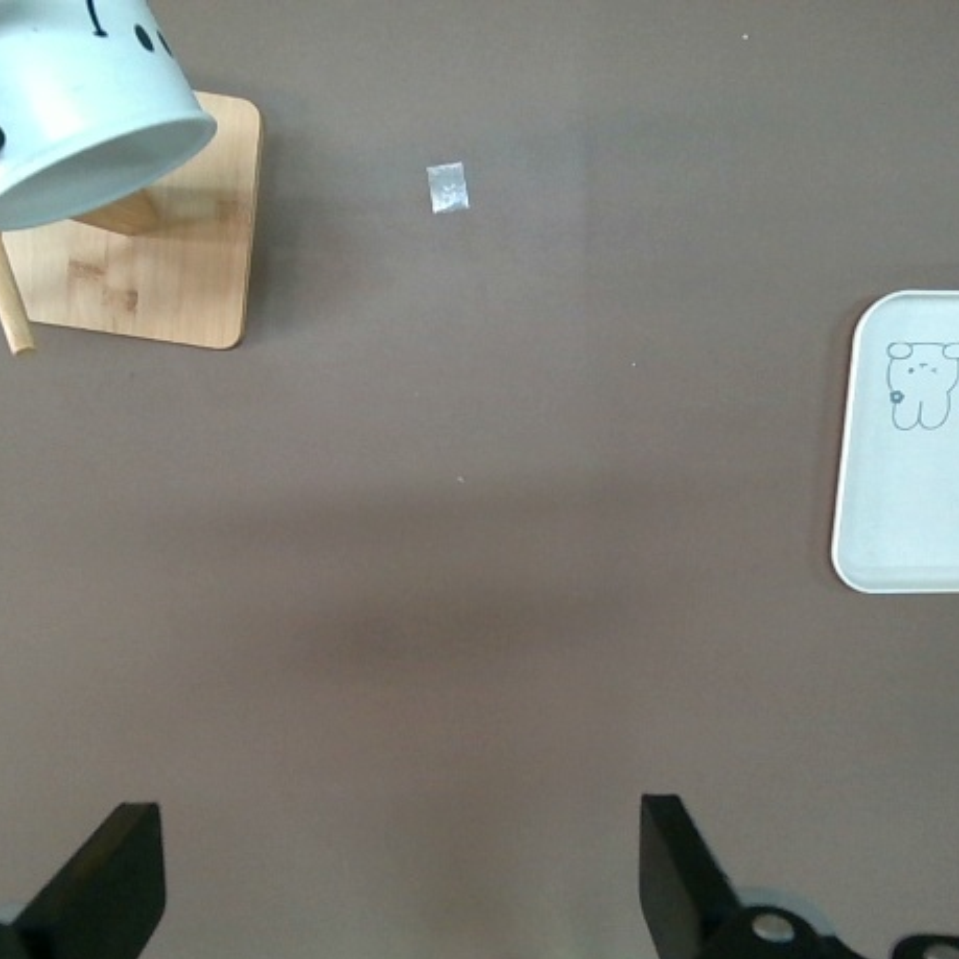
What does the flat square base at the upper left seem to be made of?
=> It seems to be made of light-coloured wood.
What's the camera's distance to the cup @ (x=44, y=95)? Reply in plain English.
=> 26.0 cm.
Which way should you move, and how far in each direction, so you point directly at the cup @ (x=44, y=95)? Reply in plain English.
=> Roughly 12.4 cm to the left and 18.8 cm up.
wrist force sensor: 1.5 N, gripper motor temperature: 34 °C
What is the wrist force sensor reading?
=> The wrist force sensor reads 1.5 N.
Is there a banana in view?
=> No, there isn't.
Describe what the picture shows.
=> A gripper's two dark fingers point over a plain brownish-grey surface with a pale cup-like object on a wooden stand, a small shiny square and a light tray with a cartoon animal on it.
